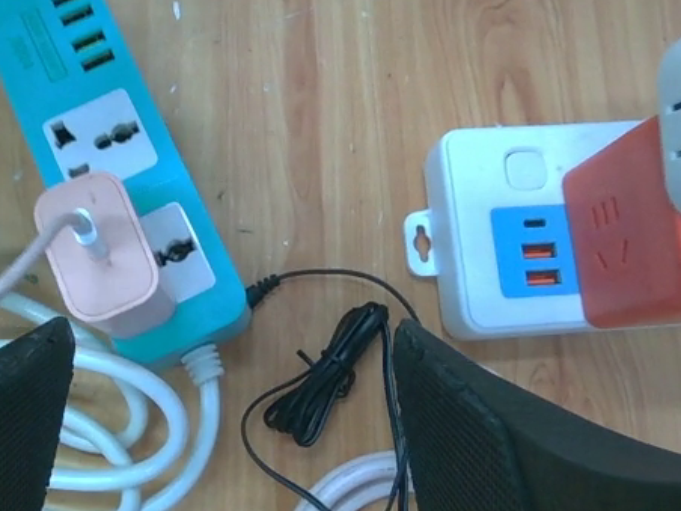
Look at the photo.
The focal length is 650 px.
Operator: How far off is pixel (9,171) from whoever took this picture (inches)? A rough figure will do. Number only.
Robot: 10
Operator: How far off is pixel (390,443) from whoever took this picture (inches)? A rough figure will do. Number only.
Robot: 10
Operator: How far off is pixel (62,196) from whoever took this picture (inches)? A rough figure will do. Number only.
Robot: 7
